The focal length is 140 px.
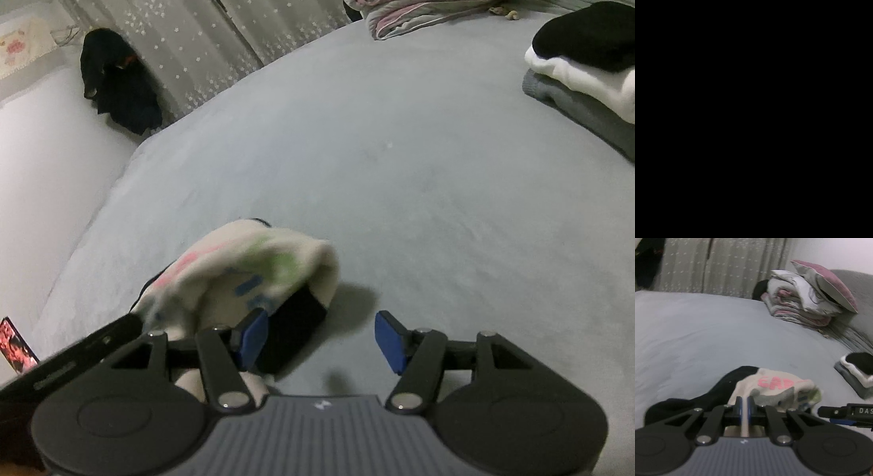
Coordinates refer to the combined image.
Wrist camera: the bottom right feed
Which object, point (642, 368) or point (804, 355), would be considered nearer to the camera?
point (642, 368)

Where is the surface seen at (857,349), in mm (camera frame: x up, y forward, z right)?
(63, 704, 679)

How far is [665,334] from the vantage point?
0.39m

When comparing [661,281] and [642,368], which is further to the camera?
[661,281]

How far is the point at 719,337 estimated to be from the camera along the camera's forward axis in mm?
456

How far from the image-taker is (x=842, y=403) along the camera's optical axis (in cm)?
31.2

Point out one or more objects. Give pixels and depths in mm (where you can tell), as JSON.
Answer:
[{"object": "cream-and-black printed garment", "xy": [774, 386]}, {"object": "grey bedspread", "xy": [690, 340], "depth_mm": 394}]

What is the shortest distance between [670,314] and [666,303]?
0.29m

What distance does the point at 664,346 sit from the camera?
336 mm

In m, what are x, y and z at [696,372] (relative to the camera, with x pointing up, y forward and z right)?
(-0.034, 0.284, -0.128)

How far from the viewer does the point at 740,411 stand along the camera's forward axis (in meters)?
0.10

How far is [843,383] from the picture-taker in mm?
410

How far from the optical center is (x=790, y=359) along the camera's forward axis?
0.45 metres

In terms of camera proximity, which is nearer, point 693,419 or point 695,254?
point 693,419

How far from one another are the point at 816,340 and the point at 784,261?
2037mm

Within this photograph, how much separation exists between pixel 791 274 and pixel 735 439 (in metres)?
1.21

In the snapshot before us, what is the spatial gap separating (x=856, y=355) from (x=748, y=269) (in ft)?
7.09

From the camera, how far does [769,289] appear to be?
3.453 feet
